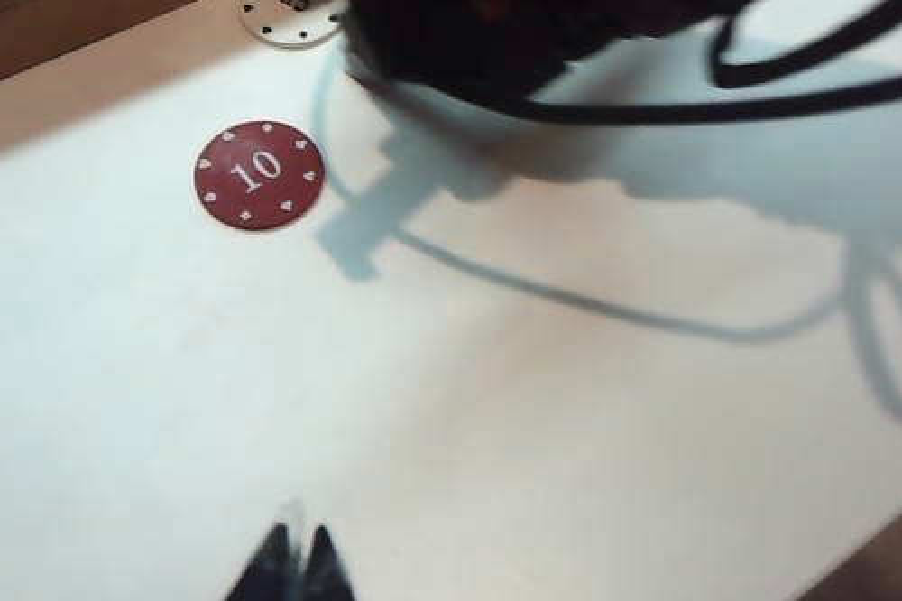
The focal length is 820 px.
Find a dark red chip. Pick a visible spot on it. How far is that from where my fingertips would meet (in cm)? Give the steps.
Where the fingertips would meet: pixel (296, 559), depth ~ 9.5 cm
Dark red chip: pixel (258, 172), depth ~ 24.5 cm
Forward = object depth - fingertip depth = 24.5 - 9.5 = 15.0 cm
Right of the fingertips ~ -2.6 cm
Down from the fingertips ~ -5.6 cm
Total distance = sqrt(forward**2 + right**2 + down**2) = sqrt(15.0**2 + (-2.6)**2 + (-5.6)**2) = 16.2 cm
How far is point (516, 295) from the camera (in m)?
0.227
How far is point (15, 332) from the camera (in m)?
0.220
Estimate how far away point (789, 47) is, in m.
0.273
